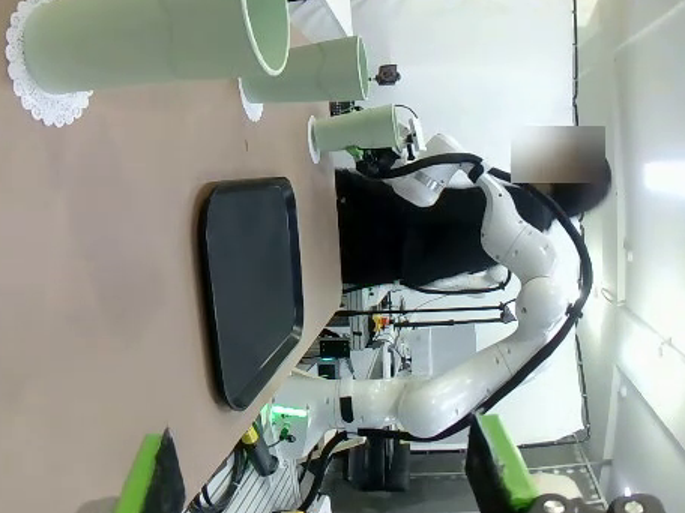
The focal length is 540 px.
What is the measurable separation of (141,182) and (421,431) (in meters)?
0.83

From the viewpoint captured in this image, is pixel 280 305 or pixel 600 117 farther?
pixel 600 117

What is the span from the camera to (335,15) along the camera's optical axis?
147.1 centimetres

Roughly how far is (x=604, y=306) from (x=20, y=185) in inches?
179.61

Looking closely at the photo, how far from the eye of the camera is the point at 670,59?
2.74m

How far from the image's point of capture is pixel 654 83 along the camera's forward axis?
3.02 metres

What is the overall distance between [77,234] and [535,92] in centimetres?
367.1

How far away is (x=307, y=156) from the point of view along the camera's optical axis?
1.01 m

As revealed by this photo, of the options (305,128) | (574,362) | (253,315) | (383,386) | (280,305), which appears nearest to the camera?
(253,315)

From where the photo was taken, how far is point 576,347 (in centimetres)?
393.5

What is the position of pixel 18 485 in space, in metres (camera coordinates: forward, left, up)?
(0.270, 0.195, -0.140)

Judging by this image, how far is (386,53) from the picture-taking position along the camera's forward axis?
3.50 m

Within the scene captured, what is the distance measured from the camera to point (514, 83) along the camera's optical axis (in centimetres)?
349.2

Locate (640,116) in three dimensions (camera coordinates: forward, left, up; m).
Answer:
(3.310, -2.074, 0.961)

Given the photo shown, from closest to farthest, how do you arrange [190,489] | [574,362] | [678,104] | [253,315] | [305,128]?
[190,489] < [253,315] < [305,128] < [678,104] < [574,362]

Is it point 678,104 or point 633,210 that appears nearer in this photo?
point 678,104

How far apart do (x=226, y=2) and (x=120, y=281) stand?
0.804 feet

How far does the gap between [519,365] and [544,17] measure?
310.7cm

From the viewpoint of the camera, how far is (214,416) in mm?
564

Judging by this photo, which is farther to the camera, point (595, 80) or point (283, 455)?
point (595, 80)

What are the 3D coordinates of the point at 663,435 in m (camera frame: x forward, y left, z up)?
(3.011, -2.101, -1.182)

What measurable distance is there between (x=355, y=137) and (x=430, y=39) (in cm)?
276.0

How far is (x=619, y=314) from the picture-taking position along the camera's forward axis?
12.793 feet
